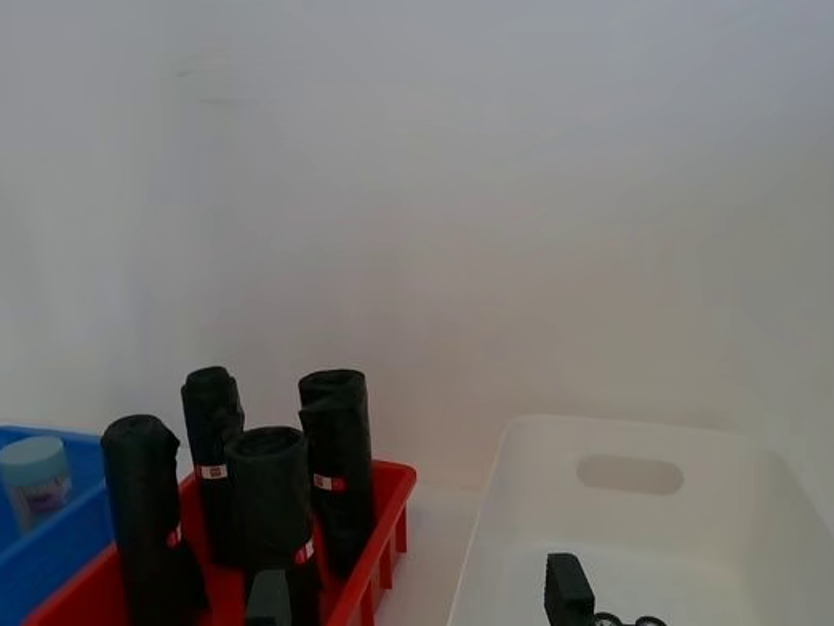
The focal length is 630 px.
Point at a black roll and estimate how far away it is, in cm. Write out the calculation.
Pixel: (165, 588)
Edge pixels: (116, 539), (180, 528)
Span in pixels = sqrt((180 - 116)^2 + (539 - 528)^2) = 65 px
True span ≈ 3.8 cm
Depth = focal length * true span / span in pixels = 630 * 3.8 / 65 = 36.8 cm
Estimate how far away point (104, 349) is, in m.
0.68
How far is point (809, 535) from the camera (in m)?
0.37
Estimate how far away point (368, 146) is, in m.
0.51
